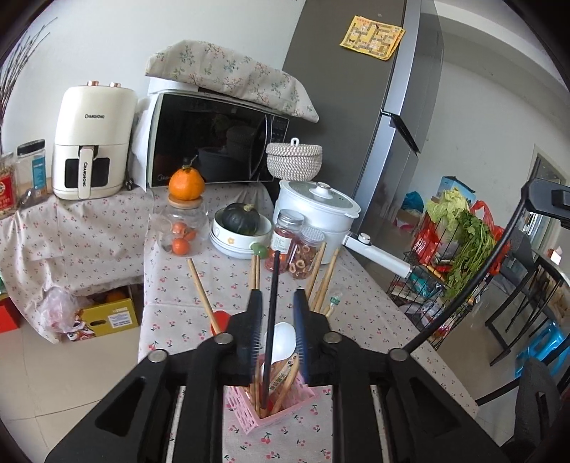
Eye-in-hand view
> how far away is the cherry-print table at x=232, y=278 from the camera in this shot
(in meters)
0.474 m or so.
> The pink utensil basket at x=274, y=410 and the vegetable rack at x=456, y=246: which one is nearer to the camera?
The pink utensil basket is nearer the lens.
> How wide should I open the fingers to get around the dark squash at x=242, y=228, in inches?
The dark squash at x=242, y=228: about 3.8 in.
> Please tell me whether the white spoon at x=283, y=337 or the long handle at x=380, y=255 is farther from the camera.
The long handle, I'd say.
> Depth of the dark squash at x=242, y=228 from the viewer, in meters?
Approximately 0.523 m.
